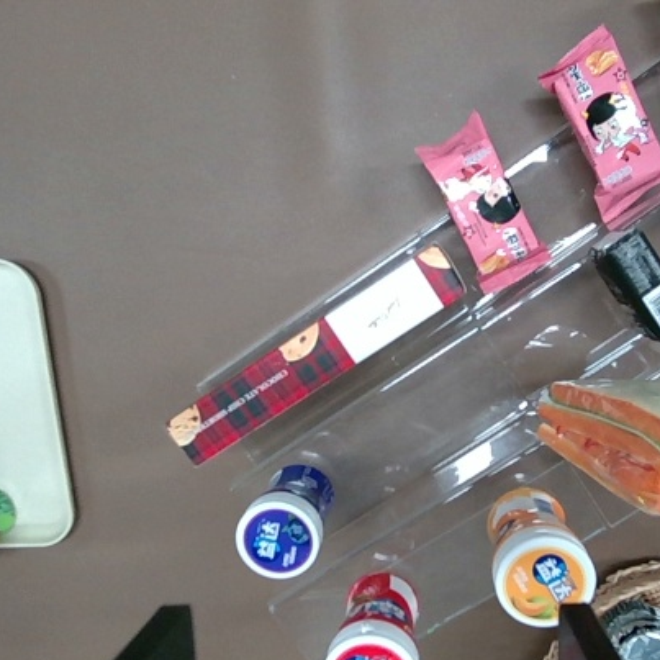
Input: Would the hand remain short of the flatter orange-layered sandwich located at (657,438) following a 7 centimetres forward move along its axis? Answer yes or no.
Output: Yes
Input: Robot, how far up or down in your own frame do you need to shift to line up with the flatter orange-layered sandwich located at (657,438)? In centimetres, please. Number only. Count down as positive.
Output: -1.2
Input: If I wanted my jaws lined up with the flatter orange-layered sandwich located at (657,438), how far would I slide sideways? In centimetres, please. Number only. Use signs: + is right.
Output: 12.3
